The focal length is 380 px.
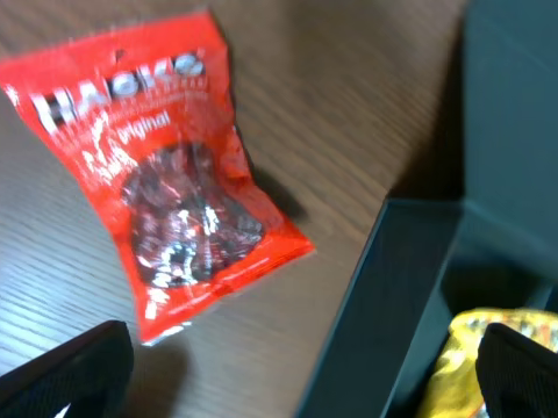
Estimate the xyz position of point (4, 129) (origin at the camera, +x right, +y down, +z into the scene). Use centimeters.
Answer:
(-14.8, -4.3, 21.1)

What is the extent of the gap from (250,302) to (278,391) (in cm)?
7.1

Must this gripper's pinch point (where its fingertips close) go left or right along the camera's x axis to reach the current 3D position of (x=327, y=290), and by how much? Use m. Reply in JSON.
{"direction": "right", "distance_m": 0.030}

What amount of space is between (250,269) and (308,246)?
0.039 meters

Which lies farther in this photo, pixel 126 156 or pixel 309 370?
pixel 309 370

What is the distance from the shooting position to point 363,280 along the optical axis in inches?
10.27

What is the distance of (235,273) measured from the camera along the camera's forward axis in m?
0.222

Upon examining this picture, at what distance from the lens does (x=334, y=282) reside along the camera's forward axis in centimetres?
27.3

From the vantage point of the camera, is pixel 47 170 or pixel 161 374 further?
pixel 161 374

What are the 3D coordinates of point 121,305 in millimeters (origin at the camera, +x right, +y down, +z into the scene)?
(-96, 59, 235)

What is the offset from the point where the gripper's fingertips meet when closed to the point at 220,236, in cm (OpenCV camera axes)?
(-3.7, -1.9, 11.7)

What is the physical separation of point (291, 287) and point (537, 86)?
262 millimetres

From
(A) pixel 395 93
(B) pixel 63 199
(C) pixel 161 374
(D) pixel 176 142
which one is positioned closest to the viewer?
(D) pixel 176 142

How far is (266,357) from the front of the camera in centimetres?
26.4

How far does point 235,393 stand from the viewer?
0.853 feet

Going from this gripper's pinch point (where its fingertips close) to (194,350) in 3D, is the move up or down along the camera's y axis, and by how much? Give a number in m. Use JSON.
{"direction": "down", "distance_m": 0.059}

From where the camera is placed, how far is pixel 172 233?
211 mm

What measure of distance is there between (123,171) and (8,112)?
0.071 meters

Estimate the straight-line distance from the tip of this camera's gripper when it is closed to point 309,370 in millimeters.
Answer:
199

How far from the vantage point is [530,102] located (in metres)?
0.284

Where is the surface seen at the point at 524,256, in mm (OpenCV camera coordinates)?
(161, 31, 236)

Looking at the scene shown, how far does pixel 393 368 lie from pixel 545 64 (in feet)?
0.967

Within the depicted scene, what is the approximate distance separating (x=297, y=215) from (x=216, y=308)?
0.082m

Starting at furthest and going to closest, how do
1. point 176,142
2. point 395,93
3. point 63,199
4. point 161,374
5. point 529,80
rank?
point 529,80, point 395,93, point 161,374, point 63,199, point 176,142

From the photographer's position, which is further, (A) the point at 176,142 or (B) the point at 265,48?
(B) the point at 265,48

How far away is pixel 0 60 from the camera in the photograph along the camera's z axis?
0.207 meters

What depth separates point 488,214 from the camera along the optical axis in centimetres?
21.3
